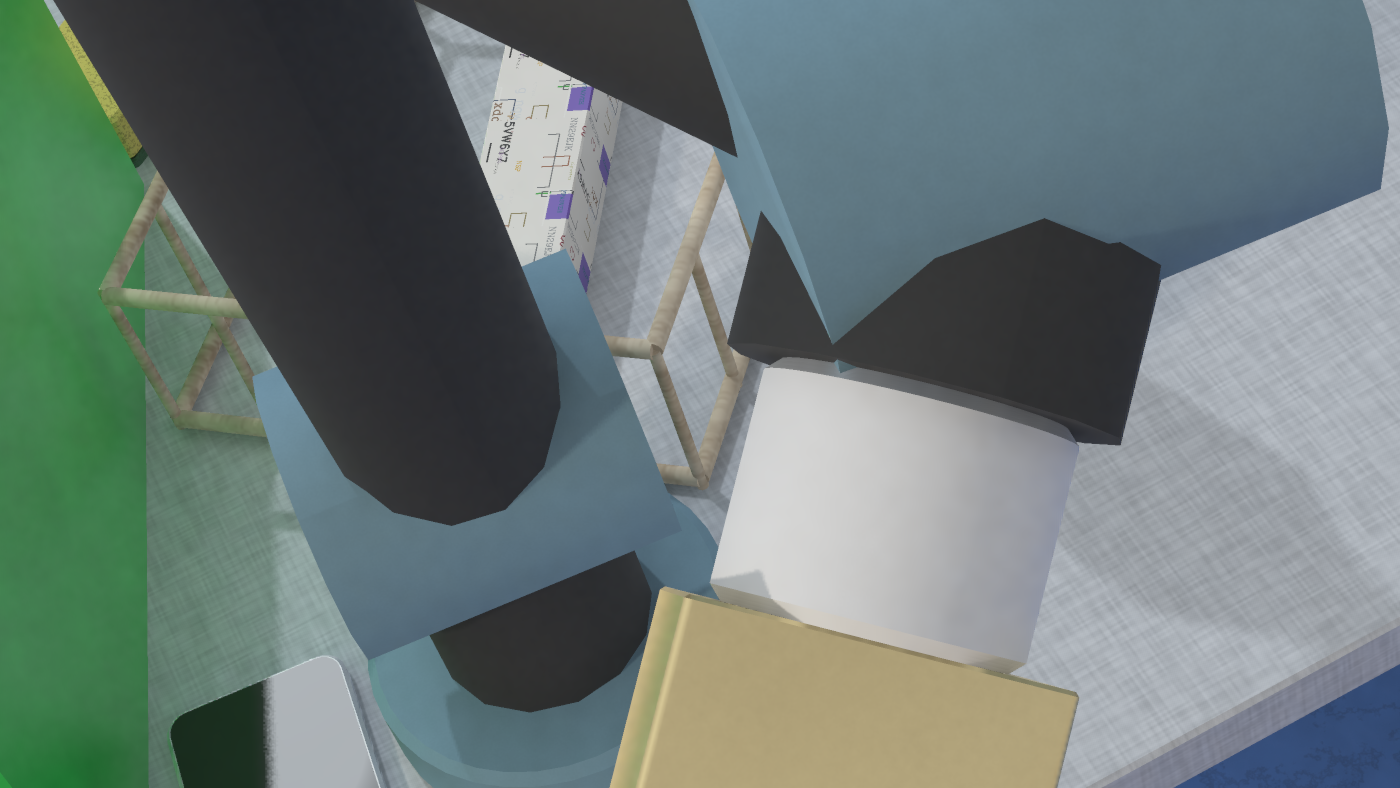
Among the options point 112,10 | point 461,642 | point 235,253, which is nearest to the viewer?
point 112,10

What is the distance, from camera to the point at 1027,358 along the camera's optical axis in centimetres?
56.7

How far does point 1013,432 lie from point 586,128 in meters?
0.70

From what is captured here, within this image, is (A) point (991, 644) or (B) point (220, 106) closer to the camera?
(A) point (991, 644)

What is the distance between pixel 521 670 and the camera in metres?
1.07

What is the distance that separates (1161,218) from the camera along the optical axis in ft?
1.88

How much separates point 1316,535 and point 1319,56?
0.57 metres

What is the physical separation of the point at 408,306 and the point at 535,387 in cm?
11.1

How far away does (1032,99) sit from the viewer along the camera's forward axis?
0.56 meters

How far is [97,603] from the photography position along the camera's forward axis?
44.91 inches

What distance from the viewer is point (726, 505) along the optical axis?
3.851ft

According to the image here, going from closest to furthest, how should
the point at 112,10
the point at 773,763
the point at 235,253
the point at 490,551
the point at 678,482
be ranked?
the point at 773,763 < the point at 112,10 < the point at 235,253 < the point at 490,551 < the point at 678,482

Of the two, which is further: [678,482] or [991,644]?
[678,482]

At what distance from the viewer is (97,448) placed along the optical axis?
1.19 meters

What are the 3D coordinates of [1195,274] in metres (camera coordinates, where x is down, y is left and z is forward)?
(-0.048, -0.200, 1.194)

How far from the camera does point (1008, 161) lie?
1.833 feet

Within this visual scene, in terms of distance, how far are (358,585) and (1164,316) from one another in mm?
371

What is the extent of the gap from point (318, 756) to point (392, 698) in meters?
0.05

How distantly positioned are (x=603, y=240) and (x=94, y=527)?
10.04 inches

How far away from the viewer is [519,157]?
125.9cm

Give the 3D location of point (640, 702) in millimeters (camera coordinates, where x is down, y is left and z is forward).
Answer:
(63, 12, 602)

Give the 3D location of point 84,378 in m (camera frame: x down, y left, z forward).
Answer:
(-0.006, 0.248, 1.192)
